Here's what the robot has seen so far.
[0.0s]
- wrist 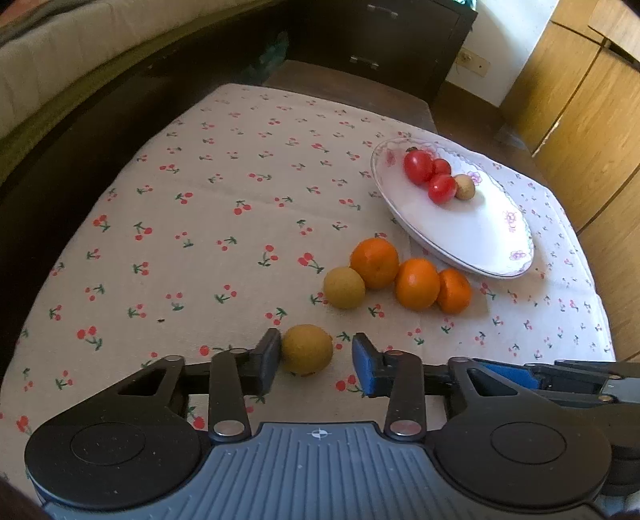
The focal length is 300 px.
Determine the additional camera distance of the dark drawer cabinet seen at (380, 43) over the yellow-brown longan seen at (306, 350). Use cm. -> roughly 57.9 cm
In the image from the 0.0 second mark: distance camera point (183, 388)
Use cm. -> roughly 8.3 cm
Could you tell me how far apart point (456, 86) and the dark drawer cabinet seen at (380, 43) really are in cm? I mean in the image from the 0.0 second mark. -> roughly 58.5 cm
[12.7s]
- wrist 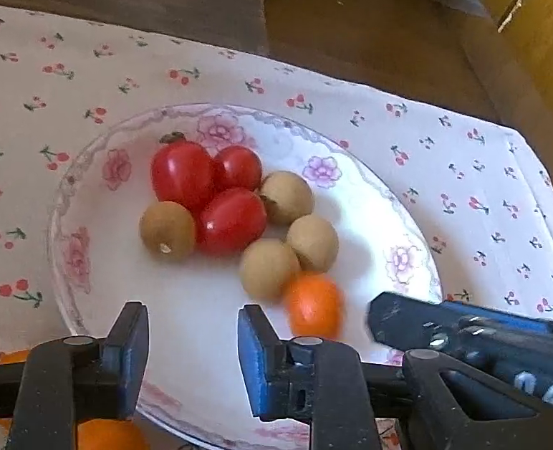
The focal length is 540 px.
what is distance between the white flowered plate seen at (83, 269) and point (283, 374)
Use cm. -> roughly 12.5 cm
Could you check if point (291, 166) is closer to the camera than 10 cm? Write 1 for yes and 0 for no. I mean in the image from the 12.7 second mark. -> 0
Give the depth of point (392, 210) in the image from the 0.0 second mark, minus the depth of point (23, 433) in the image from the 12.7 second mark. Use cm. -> 14.8 cm
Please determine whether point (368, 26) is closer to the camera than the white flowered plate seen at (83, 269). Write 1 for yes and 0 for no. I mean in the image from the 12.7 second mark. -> 0
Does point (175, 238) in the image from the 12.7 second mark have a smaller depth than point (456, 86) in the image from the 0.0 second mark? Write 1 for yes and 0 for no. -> 1
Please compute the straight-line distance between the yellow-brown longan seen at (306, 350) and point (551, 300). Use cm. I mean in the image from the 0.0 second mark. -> roughly 28.3 cm
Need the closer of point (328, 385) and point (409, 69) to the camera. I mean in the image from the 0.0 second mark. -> point (328, 385)
